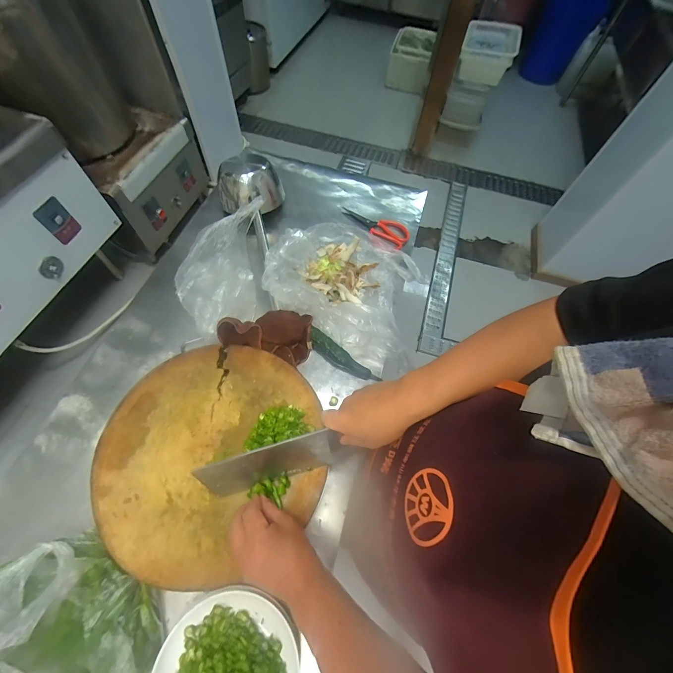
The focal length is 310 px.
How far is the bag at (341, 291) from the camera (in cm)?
68.5
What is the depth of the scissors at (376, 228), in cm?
83.8
